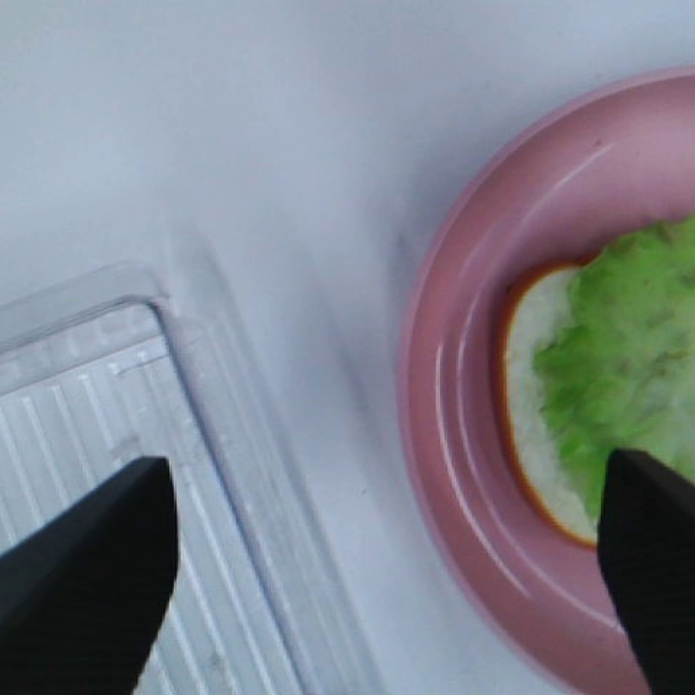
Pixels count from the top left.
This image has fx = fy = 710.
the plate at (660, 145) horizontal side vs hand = right
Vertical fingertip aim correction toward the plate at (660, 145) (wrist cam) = up
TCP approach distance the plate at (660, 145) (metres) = 0.145
